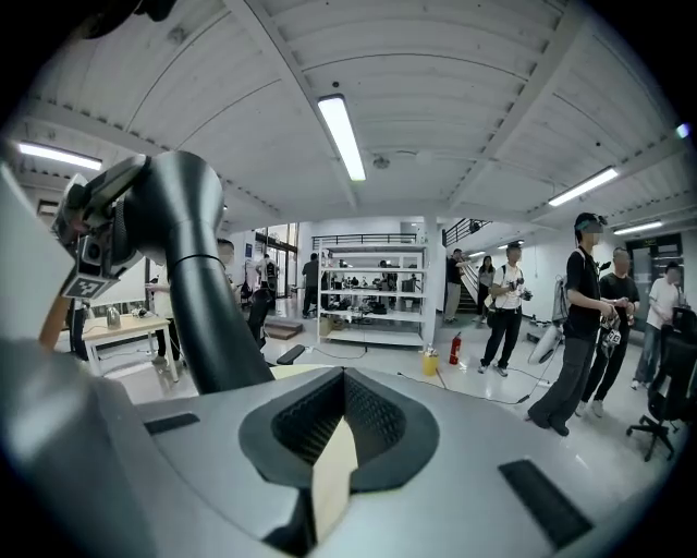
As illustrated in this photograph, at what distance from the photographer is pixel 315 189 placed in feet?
9.332

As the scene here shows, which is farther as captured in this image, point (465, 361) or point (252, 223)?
point (252, 223)

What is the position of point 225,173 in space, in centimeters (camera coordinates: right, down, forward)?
(-193.6, -181.9, 205.5)

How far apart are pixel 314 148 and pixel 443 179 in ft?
6.862

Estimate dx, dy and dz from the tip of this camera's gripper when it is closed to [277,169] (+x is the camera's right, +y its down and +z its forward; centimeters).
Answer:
(-104.0, -185.4, 205.9)

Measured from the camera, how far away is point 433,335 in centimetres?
323.0

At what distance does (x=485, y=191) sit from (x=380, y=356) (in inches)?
140.88

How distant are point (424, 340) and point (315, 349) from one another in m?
2.095

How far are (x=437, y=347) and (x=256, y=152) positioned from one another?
4.370m

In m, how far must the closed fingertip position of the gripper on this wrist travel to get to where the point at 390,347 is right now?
3.220

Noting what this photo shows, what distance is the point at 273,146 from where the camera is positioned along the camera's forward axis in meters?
1.669

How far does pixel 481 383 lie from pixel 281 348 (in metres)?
3.255

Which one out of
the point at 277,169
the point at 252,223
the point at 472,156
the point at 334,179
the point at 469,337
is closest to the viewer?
the point at 472,156

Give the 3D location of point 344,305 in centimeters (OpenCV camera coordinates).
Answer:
(0.6, 40.7, 318.2)

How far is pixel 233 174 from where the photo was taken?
6.979 ft

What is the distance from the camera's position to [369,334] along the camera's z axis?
321.9 cm

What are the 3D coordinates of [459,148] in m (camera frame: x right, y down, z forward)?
(1.464, -1.739, 1.496)

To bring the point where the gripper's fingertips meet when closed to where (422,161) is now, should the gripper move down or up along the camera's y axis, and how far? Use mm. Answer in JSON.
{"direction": "up", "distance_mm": 1491}

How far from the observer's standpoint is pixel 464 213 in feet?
9.520

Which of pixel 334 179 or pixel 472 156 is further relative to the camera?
pixel 334 179

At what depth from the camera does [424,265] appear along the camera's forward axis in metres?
3.052

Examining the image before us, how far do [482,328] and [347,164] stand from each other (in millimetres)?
4213

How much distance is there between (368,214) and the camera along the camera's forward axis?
340.2 centimetres

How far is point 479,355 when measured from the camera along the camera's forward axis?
2281 mm

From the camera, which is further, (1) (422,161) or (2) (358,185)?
(2) (358,185)

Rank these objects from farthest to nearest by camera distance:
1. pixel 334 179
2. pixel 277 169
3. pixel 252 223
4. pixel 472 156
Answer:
pixel 252 223, pixel 334 179, pixel 277 169, pixel 472 156

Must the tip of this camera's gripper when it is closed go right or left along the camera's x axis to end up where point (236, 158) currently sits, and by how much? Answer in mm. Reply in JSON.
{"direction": "left", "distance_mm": 1520}
